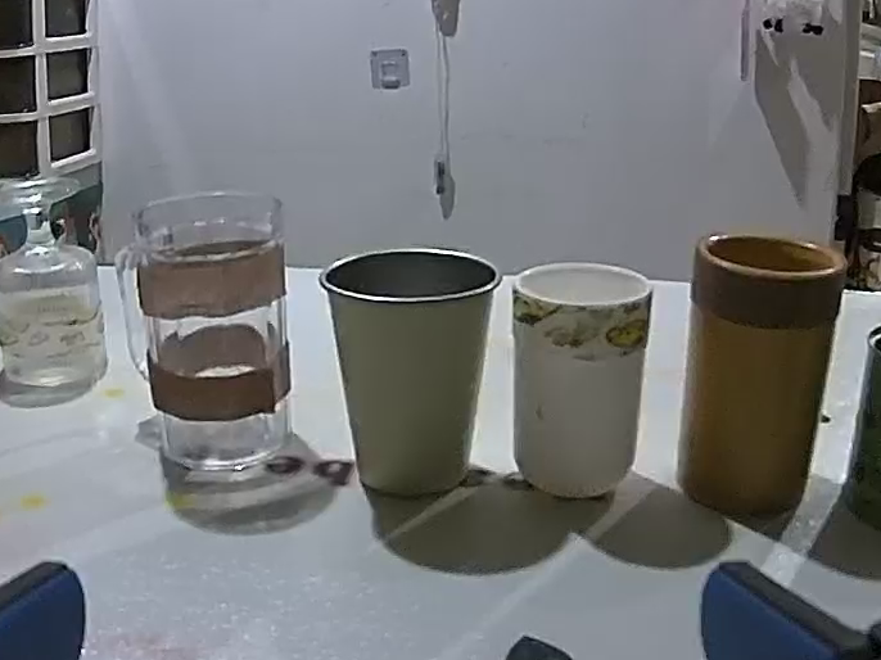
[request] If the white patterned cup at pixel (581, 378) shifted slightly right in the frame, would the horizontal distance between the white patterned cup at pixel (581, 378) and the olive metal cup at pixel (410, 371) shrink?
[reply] no
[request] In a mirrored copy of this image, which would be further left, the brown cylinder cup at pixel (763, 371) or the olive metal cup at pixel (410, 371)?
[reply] the brown cylinder cup
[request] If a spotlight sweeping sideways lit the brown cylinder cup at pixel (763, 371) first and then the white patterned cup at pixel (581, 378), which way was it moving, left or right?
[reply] left
